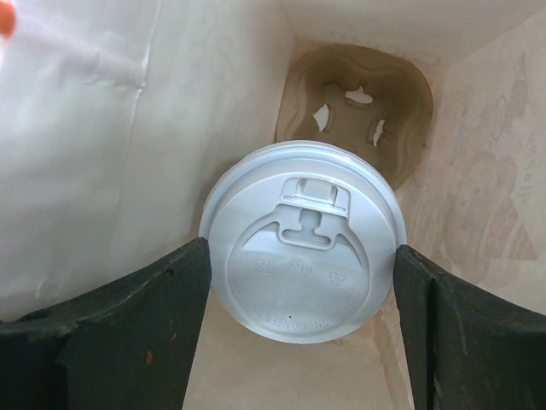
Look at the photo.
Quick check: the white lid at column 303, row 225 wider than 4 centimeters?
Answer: Yes
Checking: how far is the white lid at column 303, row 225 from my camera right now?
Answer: About 14.3 centimeters.
